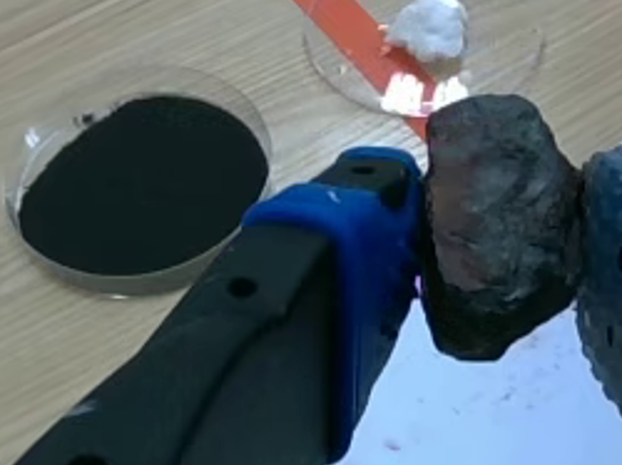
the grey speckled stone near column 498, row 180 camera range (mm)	135
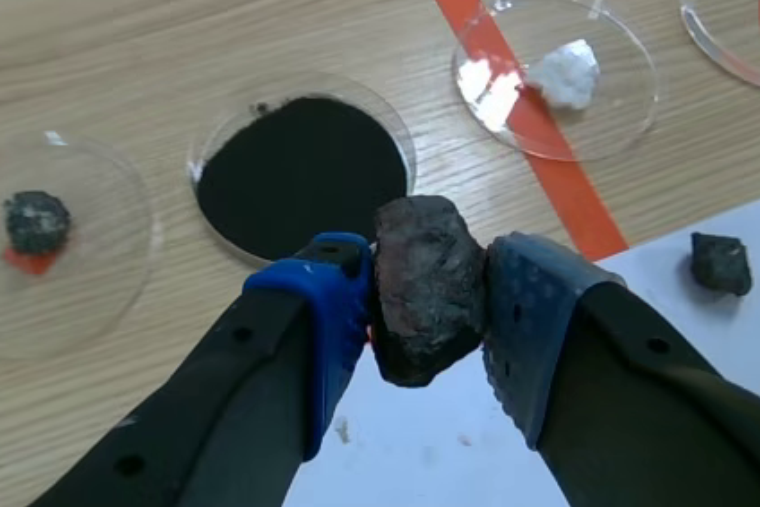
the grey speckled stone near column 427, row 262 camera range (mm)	136
